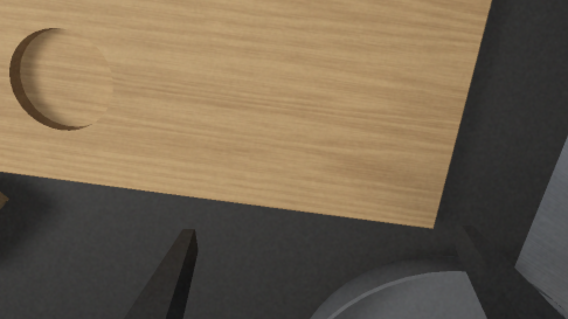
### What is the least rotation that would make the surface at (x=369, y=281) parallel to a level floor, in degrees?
82

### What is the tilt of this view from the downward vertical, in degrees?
18

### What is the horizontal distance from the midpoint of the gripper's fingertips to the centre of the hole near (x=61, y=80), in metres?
0.10

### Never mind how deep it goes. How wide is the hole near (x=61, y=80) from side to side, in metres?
0.04

